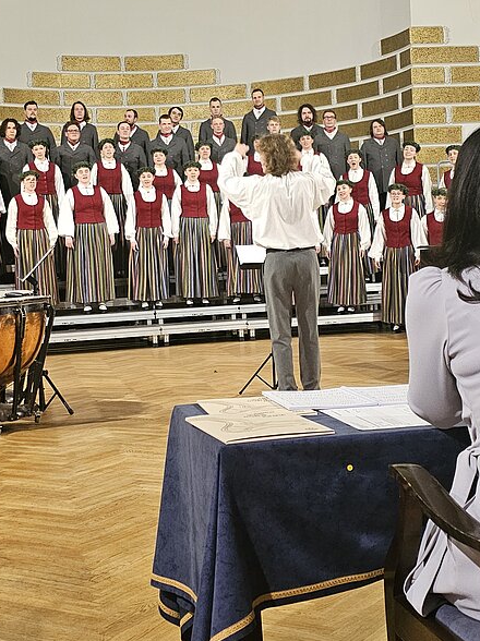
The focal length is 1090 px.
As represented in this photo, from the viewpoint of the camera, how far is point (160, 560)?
2.04m

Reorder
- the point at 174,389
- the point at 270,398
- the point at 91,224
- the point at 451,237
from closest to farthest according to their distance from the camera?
the point at 451,237 < the point at 270,398 < the point at 174,389 < the point at 91,224

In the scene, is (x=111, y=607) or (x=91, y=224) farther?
(x=91, y=224)

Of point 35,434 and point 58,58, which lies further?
point 58,58

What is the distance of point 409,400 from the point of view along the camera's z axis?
1.72m

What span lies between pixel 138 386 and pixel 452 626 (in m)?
5.45

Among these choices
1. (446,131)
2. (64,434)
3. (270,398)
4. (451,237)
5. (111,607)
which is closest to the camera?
(451,237)

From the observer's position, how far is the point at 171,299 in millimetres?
10246

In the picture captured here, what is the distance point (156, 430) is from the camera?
532 centimetres

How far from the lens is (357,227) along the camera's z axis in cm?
1041

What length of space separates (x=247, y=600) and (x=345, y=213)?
886 centimetres

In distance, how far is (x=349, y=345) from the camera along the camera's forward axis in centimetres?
910

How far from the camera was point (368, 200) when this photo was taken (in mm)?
10767

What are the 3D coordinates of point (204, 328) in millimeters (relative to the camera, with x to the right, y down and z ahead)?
(-317, 70, 9816)

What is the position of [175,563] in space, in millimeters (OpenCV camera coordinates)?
(-117, 438, 2014)

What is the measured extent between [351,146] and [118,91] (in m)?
3.08

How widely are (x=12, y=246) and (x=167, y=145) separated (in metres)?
2.05

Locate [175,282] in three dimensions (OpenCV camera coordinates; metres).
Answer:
(-0.61, -0.36, 10.35)

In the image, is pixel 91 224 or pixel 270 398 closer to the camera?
pixel 270 398

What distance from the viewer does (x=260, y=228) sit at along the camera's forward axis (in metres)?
5.26

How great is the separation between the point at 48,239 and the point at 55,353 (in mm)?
1060

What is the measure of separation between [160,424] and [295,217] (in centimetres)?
123

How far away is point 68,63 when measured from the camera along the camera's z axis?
1330cm
